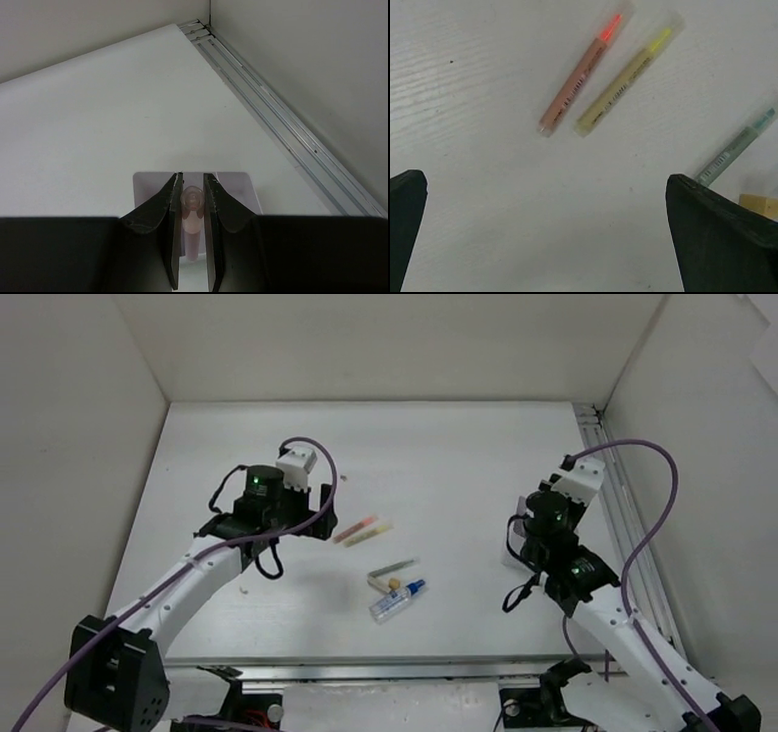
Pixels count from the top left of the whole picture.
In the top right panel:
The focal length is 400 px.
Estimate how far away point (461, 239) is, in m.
0.277
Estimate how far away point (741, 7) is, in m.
0.317
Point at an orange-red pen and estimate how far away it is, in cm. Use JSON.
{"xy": [581, 73], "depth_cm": 28.9}
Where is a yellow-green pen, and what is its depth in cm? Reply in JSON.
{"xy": [625, 76], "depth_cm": 29.1}
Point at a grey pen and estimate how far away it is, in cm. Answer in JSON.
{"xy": [732, 147], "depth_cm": 30.4}
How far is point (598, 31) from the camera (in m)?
0.299
